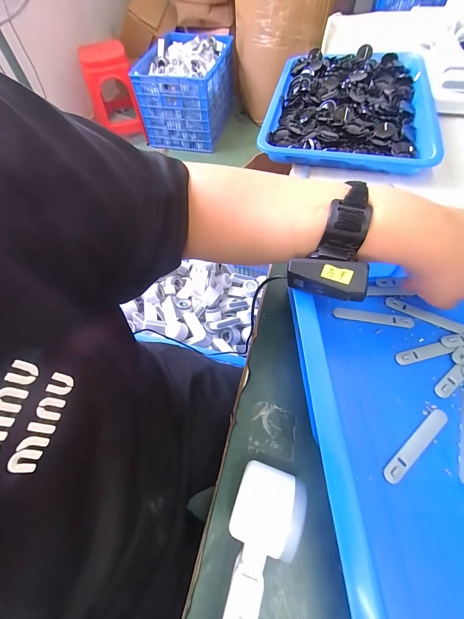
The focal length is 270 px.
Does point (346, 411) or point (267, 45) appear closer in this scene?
point (346, 411)

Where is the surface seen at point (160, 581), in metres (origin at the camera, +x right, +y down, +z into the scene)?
(-0.089, 0.335, 0.329)

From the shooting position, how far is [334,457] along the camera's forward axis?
10.84 inches

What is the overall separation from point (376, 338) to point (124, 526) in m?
0.342

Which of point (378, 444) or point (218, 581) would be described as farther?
point (378, 444)

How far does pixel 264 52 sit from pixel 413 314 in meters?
2.142

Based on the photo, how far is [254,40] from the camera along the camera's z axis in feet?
5.484

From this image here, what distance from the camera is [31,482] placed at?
0.179m

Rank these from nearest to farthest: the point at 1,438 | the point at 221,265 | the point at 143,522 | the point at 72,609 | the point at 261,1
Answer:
the point at 1,438
the point at 72,609
the point at 143,522
the point at 221,265
the point at 261,1

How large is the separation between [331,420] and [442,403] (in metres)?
0.119

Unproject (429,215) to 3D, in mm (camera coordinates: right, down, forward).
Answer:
(162, -77, 219)

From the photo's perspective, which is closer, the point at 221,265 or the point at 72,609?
the point at 72,609

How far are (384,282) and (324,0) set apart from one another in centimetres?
194.2

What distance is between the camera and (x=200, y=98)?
1618 mm

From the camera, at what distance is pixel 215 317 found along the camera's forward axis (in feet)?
3.067

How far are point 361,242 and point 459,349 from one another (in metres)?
0.194

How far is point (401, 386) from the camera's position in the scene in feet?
0.981

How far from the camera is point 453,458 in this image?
0.858 ft

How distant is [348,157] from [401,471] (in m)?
0.487

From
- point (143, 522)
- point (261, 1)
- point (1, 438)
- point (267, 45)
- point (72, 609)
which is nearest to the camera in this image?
point (1, 438)

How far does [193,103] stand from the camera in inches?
64.93

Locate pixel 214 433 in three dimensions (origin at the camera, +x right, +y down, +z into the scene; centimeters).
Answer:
(-3.1, 21.7, 47.0)

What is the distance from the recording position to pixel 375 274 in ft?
1.175
